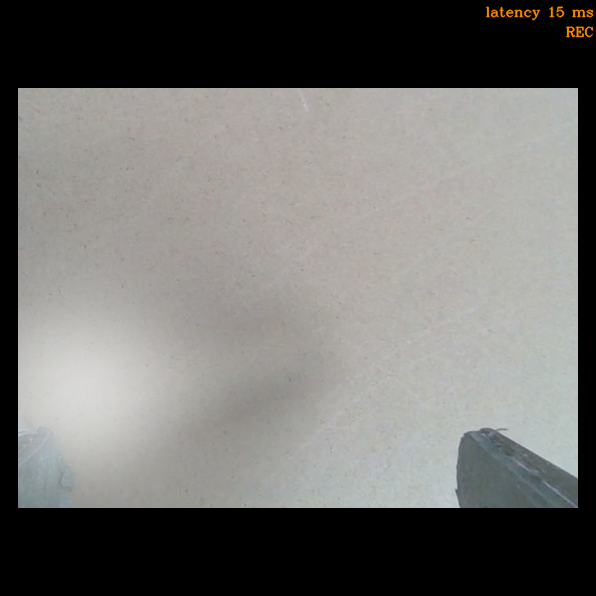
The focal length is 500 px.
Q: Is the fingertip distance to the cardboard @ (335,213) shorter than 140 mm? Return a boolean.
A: true
